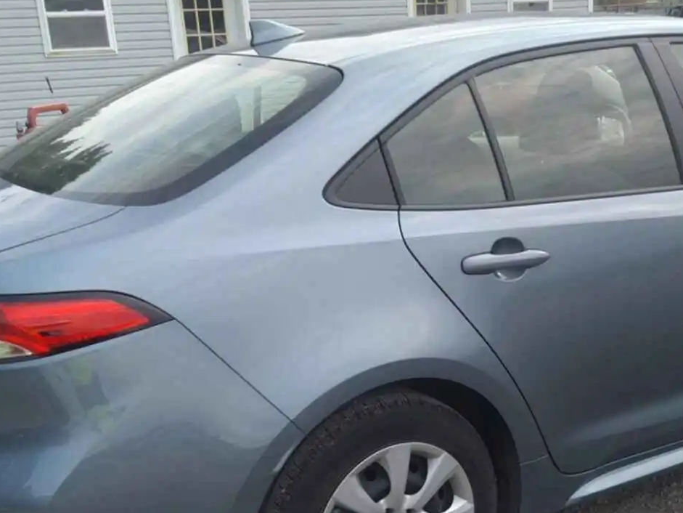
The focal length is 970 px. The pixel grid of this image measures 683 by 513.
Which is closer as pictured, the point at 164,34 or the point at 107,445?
the point at 107,445

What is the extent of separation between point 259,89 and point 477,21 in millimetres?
807

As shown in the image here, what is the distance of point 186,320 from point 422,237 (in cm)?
65

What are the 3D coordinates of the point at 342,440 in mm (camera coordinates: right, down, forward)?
(3, 445, 2326)

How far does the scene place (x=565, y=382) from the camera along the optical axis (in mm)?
2666

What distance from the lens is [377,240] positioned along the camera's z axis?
242 cm

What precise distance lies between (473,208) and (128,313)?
0.96 m

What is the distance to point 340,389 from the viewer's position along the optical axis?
7.51ft

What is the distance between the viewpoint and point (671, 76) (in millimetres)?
2992

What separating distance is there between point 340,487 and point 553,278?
2.67 ft

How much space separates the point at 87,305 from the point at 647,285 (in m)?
1.56

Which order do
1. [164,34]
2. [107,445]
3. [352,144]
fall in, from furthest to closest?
[164,34], [352,144], [107,445]

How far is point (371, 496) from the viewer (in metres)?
2.44

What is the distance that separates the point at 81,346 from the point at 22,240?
1.02ft

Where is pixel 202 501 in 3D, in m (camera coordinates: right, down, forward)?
(-0.31, 0.56, 2.21)

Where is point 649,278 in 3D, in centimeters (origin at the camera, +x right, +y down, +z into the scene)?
(90, 6, 276)

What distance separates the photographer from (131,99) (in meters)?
3.23

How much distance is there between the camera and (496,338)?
2.52m

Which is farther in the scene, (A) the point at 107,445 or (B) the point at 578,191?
(B) the point at 578,191

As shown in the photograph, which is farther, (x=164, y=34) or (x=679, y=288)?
(x=164, y=34)

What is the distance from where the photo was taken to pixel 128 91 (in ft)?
11.1

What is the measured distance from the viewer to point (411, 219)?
2.49 m

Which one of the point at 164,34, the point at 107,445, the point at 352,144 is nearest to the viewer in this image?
the point at 107,445
